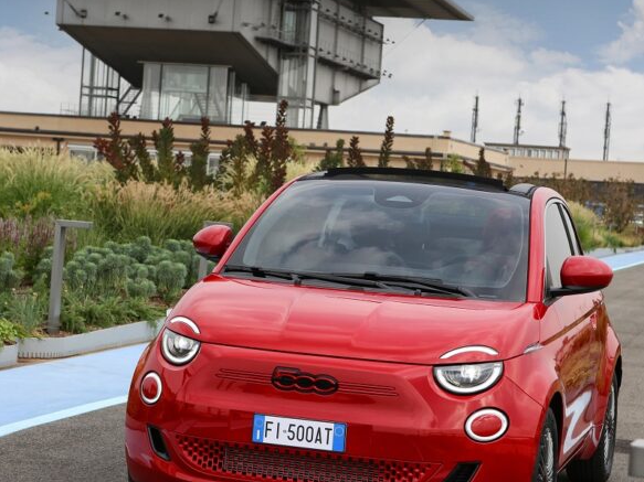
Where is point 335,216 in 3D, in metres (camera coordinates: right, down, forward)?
(0.07, -0.13, 6.83)

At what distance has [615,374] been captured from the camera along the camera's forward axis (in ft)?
27.1

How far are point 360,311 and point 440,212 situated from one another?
3.81ft

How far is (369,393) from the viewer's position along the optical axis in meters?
5.37

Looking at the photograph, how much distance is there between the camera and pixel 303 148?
1566 inches

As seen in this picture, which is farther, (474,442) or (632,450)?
(474,442)

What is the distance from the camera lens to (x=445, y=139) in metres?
64.9

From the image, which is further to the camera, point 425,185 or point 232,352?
point 425,185

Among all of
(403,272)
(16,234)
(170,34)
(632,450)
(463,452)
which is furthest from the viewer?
(170,34)

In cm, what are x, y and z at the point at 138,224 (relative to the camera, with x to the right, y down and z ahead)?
(-246, -22, 1752)

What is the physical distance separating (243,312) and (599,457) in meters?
2.90

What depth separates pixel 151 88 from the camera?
78012 mm

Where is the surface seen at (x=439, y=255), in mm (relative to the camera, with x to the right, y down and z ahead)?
(581, 71, 6512)

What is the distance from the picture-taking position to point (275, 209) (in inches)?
274

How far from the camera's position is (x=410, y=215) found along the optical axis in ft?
22.2

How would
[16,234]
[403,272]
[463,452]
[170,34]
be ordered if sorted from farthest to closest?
1. [170,34]
2. [16,234]
3. [403,272]
4. [463,452]

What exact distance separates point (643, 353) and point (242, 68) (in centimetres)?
6389

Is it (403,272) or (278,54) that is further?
(278,54)

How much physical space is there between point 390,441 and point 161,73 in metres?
74.2

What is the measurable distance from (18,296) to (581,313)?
697cm

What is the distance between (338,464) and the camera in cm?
540

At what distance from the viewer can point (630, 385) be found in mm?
12548

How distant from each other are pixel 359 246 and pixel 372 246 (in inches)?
2.6
